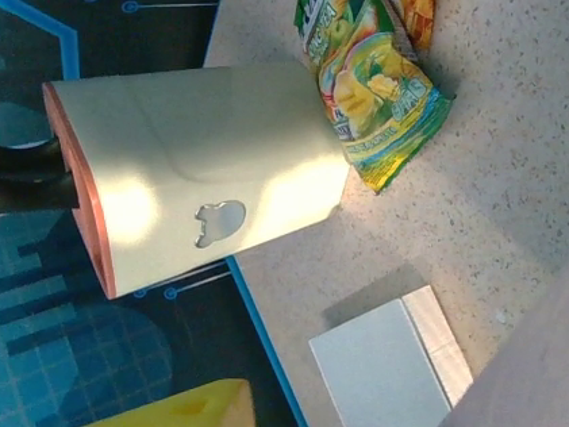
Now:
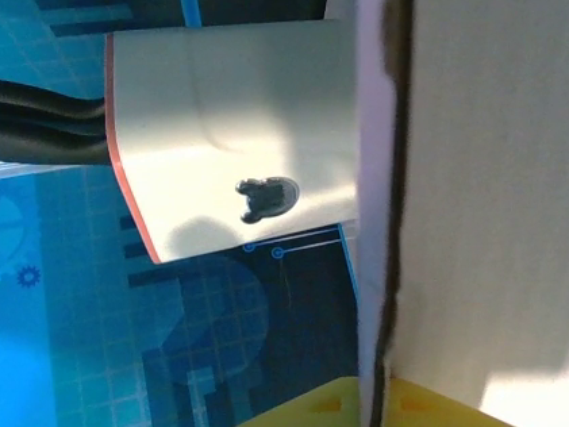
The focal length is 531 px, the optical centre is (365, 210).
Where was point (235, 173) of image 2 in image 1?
[199, 202]
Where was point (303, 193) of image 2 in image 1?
[249, 216]
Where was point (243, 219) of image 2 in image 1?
[197, 244]
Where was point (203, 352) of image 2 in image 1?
[106, 407]
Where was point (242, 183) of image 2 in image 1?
[201, 210]
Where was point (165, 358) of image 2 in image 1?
[64, 423]
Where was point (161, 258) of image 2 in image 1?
[119, 293]
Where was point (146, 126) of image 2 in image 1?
[119, 165]
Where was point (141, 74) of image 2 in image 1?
[98, 120]
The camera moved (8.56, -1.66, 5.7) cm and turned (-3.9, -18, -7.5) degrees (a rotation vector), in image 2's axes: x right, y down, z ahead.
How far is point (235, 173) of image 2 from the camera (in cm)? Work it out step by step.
Same point in image 1: (199, 202)
Lens distortion: small
Without the rotation = (199, 202) rotated by (3.9, 18, 7.5) degrees = (375, 157)
Parallax in x = 375 - 235 = 140 px
Pixels from centre = 375 - 365 = 10 px
Depth = (focal length × move right - pixels from centre × move ahead) / parallax = (531 × 8.56 - 10 × 5.7) / 140 = (4545.36 - 57) / 140 = 4488.36 / 140 = 32.1 cm
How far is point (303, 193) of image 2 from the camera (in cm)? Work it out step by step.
Same point in image 1: (249, 216)
Lens distortion: small
Without the rotation = (249, 216) rotated by (3.9, 18, 7.5) degrees = (420, 176)
Parallax in x = 420 - 303 = 117 px
Pixels from centre = 420 - 365 = 55 px
Depth = (focal length × move right - pixels from centre × move ahead) / parallax = (531 × 8.56 - 55 × 5.7) / 117 = (4545.36 - 313.5) / 117 = 4231.86 / 117 = 36.2 cm
